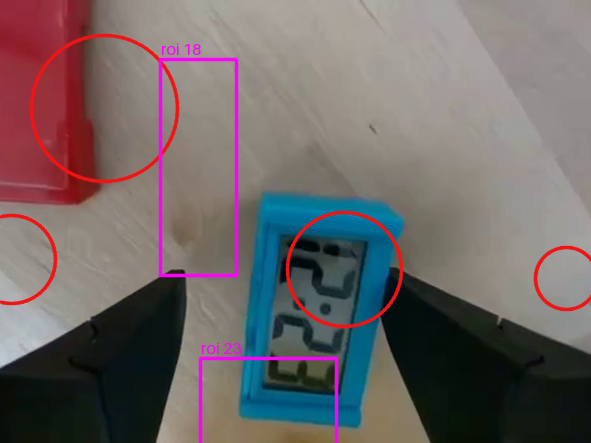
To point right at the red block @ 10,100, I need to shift 6.4 cm left and 4.9 cm up.
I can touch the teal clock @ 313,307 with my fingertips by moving 0.6 cm right, 0.3 cm down and 0.5 cm back.
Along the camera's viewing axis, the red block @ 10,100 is 8.8 cm out.
